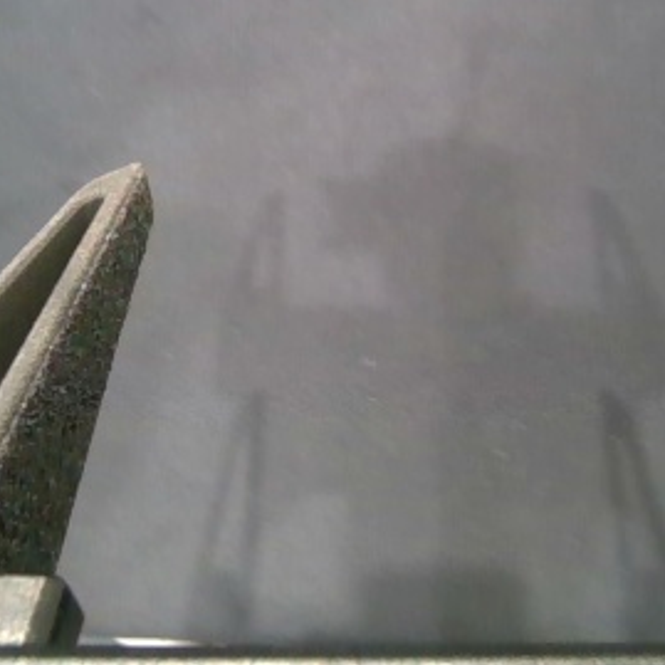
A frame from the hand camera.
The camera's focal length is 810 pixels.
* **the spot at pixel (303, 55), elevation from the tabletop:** 0.0 cm
